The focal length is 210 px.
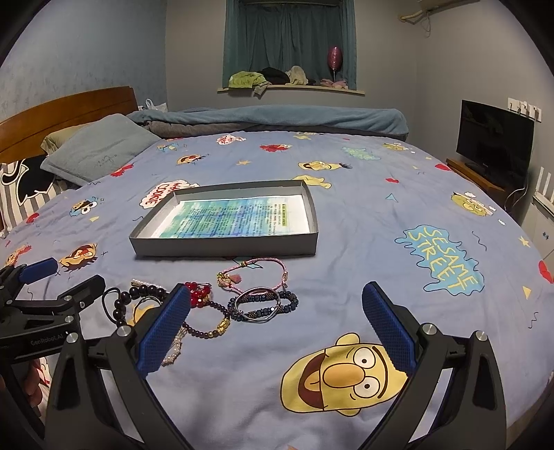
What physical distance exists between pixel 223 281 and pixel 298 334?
0.116 metres

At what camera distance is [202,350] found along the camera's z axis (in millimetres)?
176

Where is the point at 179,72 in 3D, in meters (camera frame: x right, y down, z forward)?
(-1.100, -1.791, 1.807)

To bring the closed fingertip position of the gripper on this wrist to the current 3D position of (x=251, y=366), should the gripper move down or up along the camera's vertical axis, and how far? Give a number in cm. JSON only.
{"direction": "down", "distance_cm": 8.9}

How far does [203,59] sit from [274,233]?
247.5cm

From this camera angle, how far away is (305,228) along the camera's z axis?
338 millimetres

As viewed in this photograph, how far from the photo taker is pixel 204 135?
108.4 cm

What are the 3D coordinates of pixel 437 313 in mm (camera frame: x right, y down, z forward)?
(195, 104, 182)

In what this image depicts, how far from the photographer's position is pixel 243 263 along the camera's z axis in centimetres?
27.7

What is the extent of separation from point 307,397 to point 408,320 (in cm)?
12.8

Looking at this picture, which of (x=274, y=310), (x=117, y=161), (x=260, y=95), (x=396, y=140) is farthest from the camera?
(x=260, y=95)

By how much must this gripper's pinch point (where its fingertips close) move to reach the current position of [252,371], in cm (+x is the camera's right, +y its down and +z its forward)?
(-2.0, 9.1, 2.7)

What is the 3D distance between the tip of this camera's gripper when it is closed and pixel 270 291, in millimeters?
112

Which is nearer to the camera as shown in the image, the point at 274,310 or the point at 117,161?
the point at 274,310

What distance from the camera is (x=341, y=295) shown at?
0.726 ft

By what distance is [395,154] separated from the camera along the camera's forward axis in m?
0.743

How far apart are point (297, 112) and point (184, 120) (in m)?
0.696

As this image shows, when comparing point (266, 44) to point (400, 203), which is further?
point (266, 44)

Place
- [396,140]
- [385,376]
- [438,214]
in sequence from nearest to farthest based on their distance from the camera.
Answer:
[385,376] → [438,214] → [396,140]

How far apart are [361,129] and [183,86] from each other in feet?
6.801

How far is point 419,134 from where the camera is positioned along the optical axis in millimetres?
1776

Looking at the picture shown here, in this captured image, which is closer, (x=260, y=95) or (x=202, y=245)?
(x=202, y=245)

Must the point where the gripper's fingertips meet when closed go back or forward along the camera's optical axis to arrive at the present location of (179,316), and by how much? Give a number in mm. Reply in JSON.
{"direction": "back", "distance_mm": 39}

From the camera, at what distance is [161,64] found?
1.634 meters

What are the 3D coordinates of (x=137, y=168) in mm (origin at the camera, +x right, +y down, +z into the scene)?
(-539, -229, 693)

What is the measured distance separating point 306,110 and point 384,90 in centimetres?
150.1

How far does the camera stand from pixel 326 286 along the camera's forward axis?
235mm
